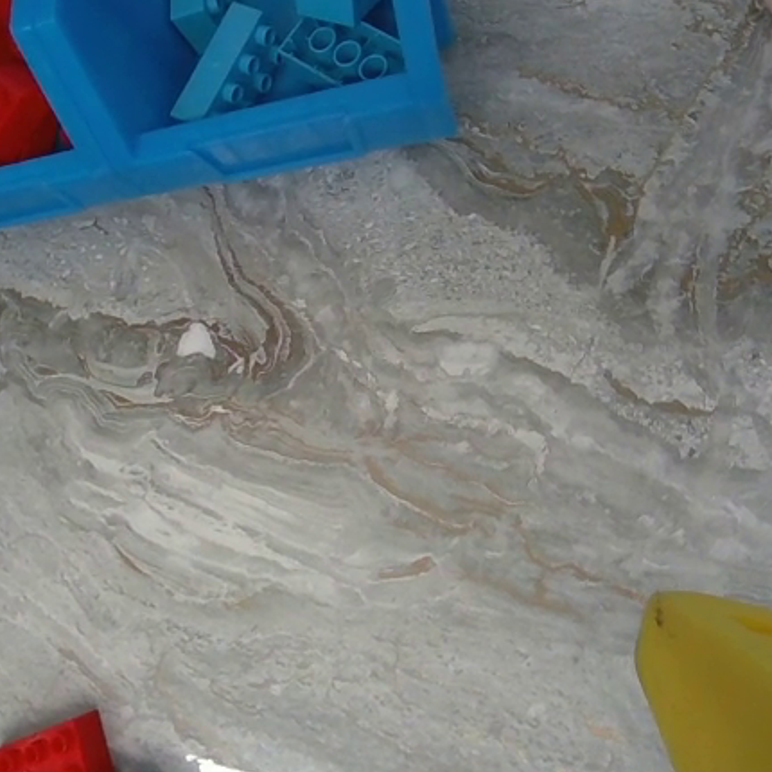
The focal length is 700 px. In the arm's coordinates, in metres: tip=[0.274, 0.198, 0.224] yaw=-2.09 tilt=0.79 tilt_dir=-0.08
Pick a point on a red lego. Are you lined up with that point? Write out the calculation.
Red lego: at (63, 760)
Going straight down, the gripper lands at: (498, 574)
Offset right in the image: about -0.195 m
Offset up in the image: about -0.080 m
Image right, in the arm's axes = (cos(yaw), sin(yaw)) = (cos(-2.09), sin(-2.09)) = (-0.496, -0.868)
Image up, in the arm's axes = (-sin(yaw), cos(yaw)) = (0.868, -0.496)
Move = offset right * image right + offset up * image up = -0.195 * (-0.496, -0.868) + (-0.080) * (0.868, -0.496) = (0.027, 0.209) m
Target = tip + move = (0.274, 0.198) + (0.027, 0.209) = (0.301, 0.407) m
Length of the move = sqrt(0.027^2 + 0.209^2) = 0.211 m
Lined up (within 0.02 m)? 0.211 >= 0.02, so no
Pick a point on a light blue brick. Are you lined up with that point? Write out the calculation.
Light blue brick: at (236, 69)
Going straight down, the gripper lands at: (498, 574)
Offset right in the image: about -0.096 m
Offset up in the image: about 0.234 m
Image right, in the arm's axes = (cos(yaw), sin(yaw)) = (cos(-2.09), sin(-2.09)) = (-0.496, -0.868)
Image up, in the arm's axes = (-sin(yaw), cos(yaw)) = (0.868, -0.496)
Move = offset right * image right + offset up * image up = -0.096 * (-0.496, -0.868) + 0.234 * (0.868, -0.496) = (0.251, -0.033) m
Target = tip + move = (0.274, 0.198) + (0.251, -0.033) = (0.525, 0.165) m
Length of the move = sqrt(0.251^2 + (-0.033)^2) = 0.253 m
Lined up (within 0.02 m)? 0.253 >= 0.02, so no
